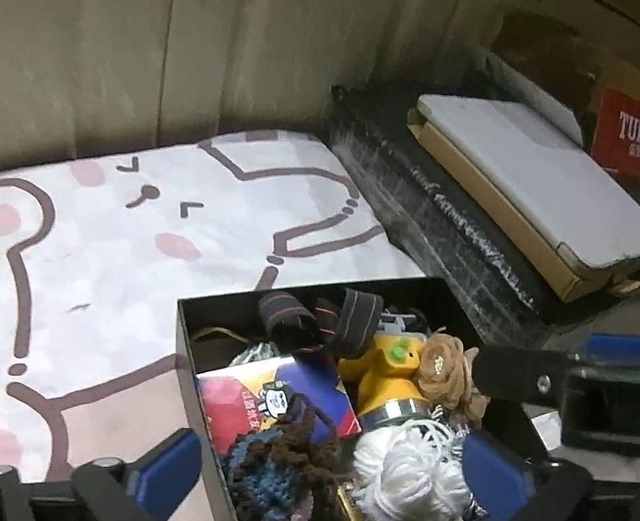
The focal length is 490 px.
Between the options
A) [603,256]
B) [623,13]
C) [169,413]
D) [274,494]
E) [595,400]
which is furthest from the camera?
[623,13]

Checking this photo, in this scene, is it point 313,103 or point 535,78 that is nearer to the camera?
point 313,103

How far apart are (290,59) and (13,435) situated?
1.494 feet

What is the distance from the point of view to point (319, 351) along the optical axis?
0.290 metres

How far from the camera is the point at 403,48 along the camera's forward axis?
577mm

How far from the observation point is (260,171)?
50.9cm

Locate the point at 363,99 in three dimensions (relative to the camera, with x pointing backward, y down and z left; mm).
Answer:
(-541, -184, -49)

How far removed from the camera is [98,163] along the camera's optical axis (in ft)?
1.496

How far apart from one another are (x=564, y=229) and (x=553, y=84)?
0.463 m

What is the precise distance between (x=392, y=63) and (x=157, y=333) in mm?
441

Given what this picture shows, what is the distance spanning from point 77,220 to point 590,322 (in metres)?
0.474

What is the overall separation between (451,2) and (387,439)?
20.95 inches

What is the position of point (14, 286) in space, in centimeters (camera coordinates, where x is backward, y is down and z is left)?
(-33.6, 1.4, 24.1)

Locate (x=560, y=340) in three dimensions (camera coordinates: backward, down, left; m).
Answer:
(-0.405, 0.068, -0.217)

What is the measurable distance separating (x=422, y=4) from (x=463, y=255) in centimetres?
33.1

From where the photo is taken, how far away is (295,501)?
0.723 feet

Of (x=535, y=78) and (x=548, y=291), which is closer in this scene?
(x=548, y=291)

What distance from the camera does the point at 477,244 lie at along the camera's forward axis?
0.410 meters

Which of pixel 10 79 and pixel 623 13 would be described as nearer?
pixel 10 79

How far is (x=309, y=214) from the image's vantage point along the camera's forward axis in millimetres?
486

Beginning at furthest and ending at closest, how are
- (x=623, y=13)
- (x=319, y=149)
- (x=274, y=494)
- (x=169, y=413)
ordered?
(x=623, y=13), (x=319, y=149), (x=169, y=413), (x=274, y=494)

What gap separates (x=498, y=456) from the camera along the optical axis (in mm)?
108

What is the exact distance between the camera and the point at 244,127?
0.561 meters
